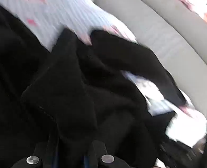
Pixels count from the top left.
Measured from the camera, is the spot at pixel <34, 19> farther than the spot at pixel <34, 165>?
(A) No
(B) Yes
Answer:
(B) Yes
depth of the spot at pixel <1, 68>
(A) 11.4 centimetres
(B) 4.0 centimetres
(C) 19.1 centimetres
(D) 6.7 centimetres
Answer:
(C) 19.1 centimetres
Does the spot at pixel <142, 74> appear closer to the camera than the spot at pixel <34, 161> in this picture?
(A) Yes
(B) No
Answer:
(B) No
